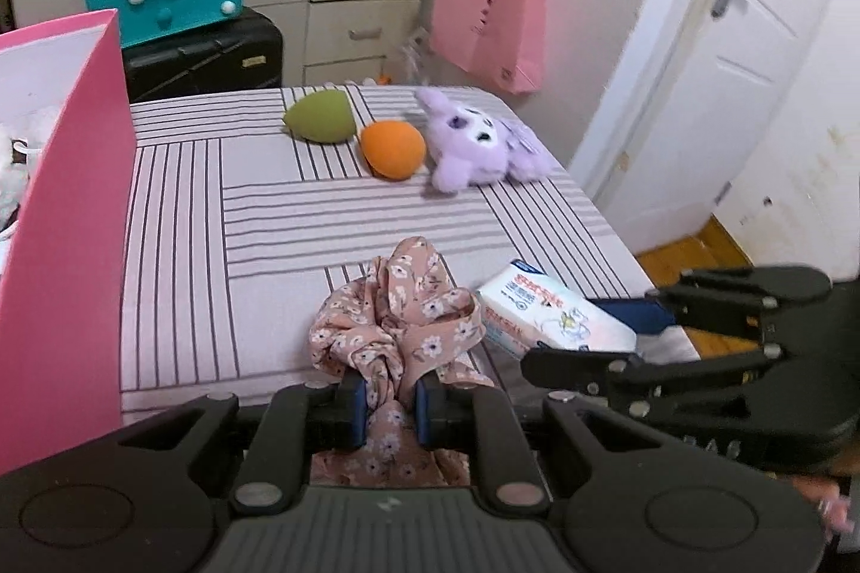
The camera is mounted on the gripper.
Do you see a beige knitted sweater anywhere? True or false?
false
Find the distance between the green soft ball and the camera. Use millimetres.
around 310mm
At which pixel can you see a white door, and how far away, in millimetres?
x=705, y=71, 716mm
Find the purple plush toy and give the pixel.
x=480, y=147
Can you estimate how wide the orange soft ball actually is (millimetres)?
around 46mm
